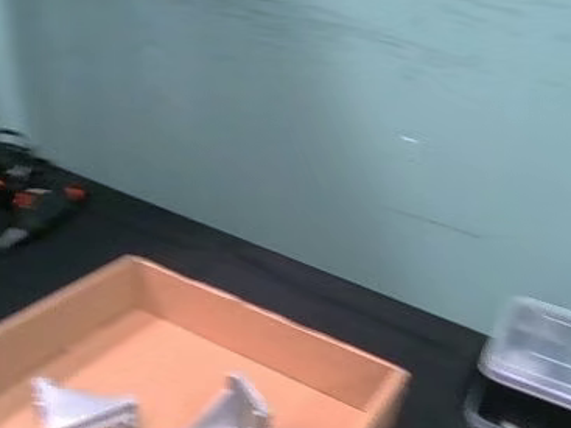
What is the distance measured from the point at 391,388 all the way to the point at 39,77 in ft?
3.01

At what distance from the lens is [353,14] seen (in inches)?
27.85

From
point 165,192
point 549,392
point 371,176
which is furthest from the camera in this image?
point 165,192

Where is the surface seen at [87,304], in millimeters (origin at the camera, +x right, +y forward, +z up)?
(-126, 385, -58)

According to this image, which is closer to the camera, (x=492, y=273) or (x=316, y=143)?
(x=492, y=273)

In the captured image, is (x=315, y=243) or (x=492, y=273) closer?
(x=492, y=273)

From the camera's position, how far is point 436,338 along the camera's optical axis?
43.3 cm

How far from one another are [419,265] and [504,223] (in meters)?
0.12

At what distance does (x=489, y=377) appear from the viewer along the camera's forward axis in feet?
1.10

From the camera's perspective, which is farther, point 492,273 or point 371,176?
point 371,176

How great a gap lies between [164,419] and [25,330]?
95mm

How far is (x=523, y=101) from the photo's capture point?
0.64 m

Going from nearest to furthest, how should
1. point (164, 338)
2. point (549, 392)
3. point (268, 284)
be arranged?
1. point (549, 392)
2. point (164, 338)
3. point (268, 284)

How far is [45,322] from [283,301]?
0.564ft

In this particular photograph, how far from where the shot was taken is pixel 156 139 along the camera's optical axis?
3.074 feet

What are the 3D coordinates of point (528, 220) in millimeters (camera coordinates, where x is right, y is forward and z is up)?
(264, 669, -7)

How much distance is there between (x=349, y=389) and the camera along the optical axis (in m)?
0.36

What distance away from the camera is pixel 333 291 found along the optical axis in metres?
0.47

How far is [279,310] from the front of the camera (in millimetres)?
444

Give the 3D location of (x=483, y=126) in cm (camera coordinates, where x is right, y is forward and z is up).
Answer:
(21.1, 66.5, 9.2)

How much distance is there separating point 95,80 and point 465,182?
0.59 meters

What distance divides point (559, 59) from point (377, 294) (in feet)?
1.03

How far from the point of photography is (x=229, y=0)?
791 millimetres
